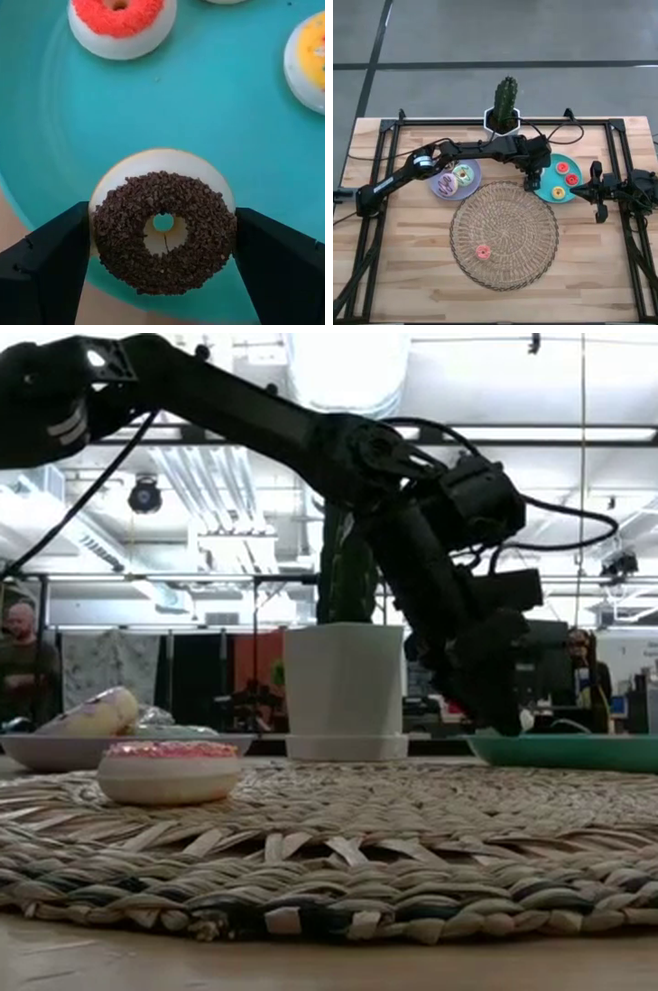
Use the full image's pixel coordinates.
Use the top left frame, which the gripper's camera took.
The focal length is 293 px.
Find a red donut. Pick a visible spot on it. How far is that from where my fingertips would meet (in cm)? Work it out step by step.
Where the fingertips would meet: pixel (164, 216), depth: about 11.0 cm
Red donut: pixel (116, 21), depth: about 12.2 cm
Forward = object depth - fingertip depth = 12.2 - 11.0 = 1.2 cm
Right of the fingertips: about -1.9 cm
Down from the fingertips: about -7.9 cm
Straight-line distance = sqrt(forward^2 + right^2 + down^2) = sqrt(1.2^2 + (-1.9)^2 + (-7.9)^2) = 8.2 cm
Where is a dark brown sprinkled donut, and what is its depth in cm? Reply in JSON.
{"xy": [164, 232], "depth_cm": 9.5}
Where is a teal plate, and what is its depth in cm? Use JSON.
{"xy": [34, 117], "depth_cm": 13.4}
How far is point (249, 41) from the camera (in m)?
0.139
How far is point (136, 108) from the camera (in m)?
0.137
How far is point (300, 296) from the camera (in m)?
0.066
